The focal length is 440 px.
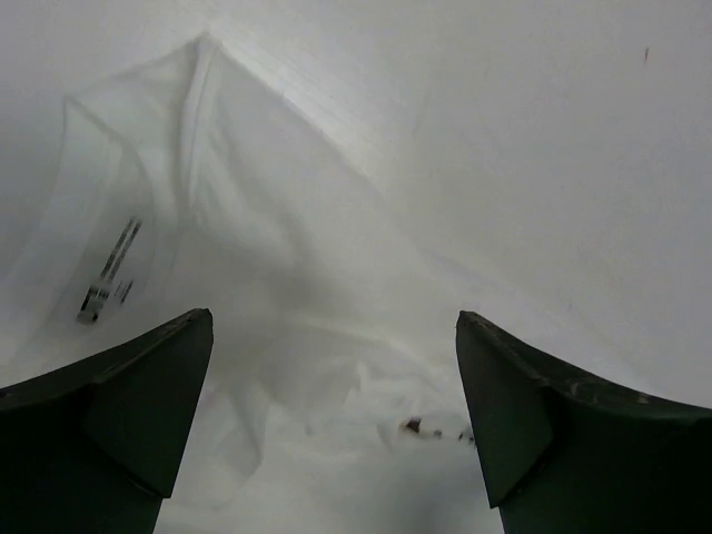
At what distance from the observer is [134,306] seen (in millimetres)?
249

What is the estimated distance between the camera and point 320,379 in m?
0.301

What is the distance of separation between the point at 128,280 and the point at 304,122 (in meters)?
0.135

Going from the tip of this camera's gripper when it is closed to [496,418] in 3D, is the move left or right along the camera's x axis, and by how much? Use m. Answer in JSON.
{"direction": "right", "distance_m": 0.042}

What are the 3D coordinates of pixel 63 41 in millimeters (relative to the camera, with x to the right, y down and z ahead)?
(-136, -110, 208)

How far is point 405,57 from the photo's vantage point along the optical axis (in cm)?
26.4

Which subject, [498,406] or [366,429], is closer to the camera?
[498,406]

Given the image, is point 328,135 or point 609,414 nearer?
point 609,414

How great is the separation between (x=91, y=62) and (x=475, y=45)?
0.728 ft

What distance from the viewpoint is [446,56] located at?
273mm

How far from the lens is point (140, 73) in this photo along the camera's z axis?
22.1cm

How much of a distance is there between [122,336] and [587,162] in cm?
34.7

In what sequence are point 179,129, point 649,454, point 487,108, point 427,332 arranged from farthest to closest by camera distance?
point 427,332 → point 487,108 → point 179,129 → point 649,454

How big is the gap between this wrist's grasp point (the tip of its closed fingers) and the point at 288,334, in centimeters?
14.2

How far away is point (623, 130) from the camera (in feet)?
1.105

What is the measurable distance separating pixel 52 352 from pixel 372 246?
0.648 feet

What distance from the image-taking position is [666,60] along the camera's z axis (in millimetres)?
333

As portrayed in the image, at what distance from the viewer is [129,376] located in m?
0.096

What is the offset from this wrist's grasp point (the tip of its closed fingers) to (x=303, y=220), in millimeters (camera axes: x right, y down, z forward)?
(-22, -48, 120)

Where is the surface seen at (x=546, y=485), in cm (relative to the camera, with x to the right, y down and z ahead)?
(3.7, 4.0, 8.0)

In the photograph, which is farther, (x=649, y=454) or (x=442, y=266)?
(x=442, y=266)

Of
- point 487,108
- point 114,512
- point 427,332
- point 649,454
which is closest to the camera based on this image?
point 649,454

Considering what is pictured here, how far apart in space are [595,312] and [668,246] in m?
0.092

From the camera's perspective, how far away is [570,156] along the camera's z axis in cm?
32.6

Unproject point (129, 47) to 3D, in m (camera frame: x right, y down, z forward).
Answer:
(-0.109, -0.112, 0.217)

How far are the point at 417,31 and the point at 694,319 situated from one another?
399mm

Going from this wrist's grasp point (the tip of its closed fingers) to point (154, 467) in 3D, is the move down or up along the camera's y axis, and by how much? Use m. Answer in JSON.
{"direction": "down", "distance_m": 0.032}
